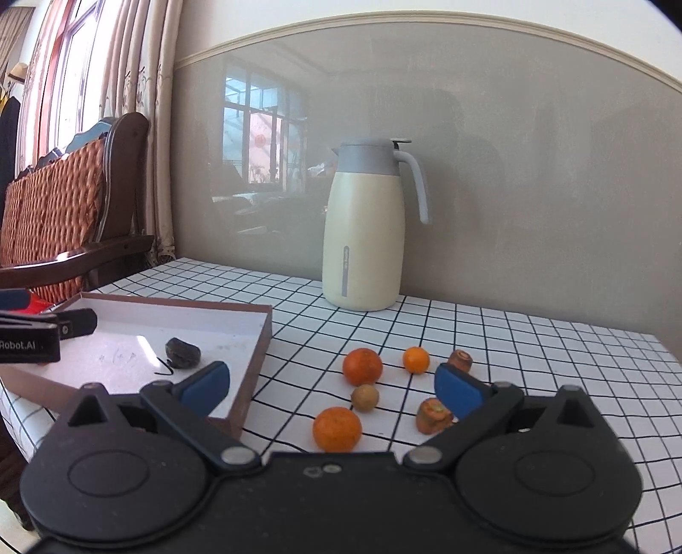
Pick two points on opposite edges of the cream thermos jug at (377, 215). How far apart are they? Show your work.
Physical size ≈ 26.8 cm
Opposite edges: (369, 310), (385, 138)
Size in the image = √((385 - 369)² + (310 - 138)²) = 173 px
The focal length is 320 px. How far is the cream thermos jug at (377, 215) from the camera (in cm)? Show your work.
Depth = focal length × physical size / size in the image = 320 × 26.8 / 173 = 49.6 cm
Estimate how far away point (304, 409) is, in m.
0.291
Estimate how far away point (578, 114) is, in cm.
38.1
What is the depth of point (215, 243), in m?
0.754
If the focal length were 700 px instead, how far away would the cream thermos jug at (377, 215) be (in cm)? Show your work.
Depth = focal length × physical size / size in the image = 700 × 26.8 / 173 = 108.4 cm
